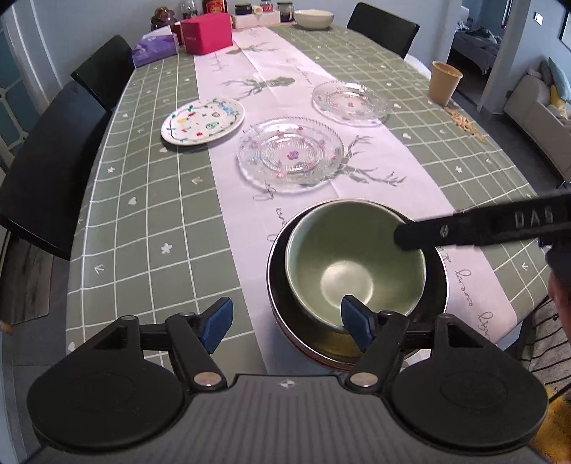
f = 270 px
closest to cam between the spot at pixel (x=320, y=160) and the spot at pixel (x=471, y=233)?
The spot at pixel (x=471, y=233), I think.
Find the depth of the spot at pixel (x=203, y=270).
About 27.1 cm from the camera.
Is the camera more than 20 cm away from the spot at pixel (x=420, y=136)?
Yes.
what's the real distance the spot at pixel (x=218, y=253) to the spot at pixel (x=203, y=270)
Estimated: 2.6 cm.
The spot at pixel (x=93, y=230) — depth?
Close to 29.6 cm.
If you stretched a string from the spot at pixel (x=471, y=233) straight to the spot at pixel (x=93, y=230), how long would it be?
Best guess: 40.3 cm.
